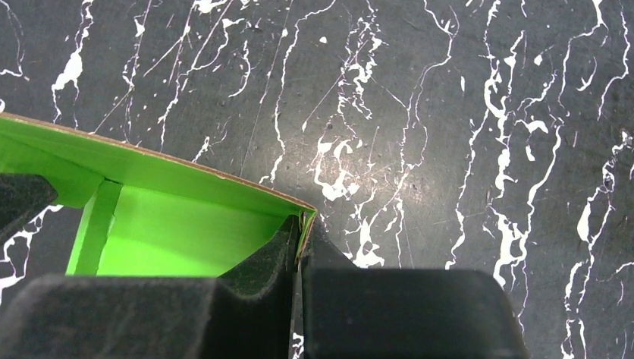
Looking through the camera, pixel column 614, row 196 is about 235 millimetres away.
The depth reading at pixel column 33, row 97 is 214 millimetres.
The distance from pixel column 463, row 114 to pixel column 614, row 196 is 126 millimetres.
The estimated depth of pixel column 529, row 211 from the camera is 231 millimetres.
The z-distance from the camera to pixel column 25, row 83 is 214 millimetres.
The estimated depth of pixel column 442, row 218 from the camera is 227 millimetres.
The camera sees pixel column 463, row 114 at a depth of 230 millimetres.
